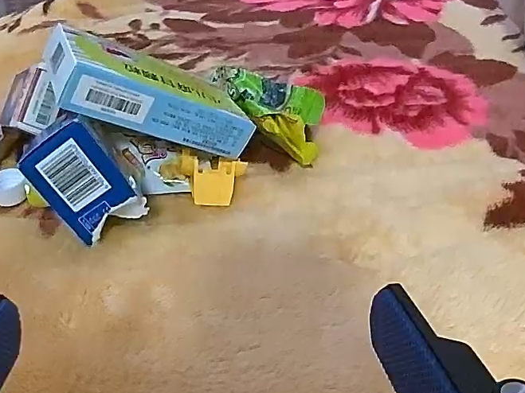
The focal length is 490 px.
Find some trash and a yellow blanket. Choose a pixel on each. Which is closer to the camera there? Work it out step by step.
Trash: at (72, 134), depth ~ 27.7 cm
Yellow blanket: at (271, 371), depth ~ 21.3 cm
Comparison: 21.3 < 27.7
Closer to the camera: yellow blanket
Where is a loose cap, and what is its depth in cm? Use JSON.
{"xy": [5, 188], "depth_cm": 35.3}
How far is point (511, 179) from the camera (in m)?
0.320
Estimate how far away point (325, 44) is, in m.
0.562
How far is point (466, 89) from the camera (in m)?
0.458
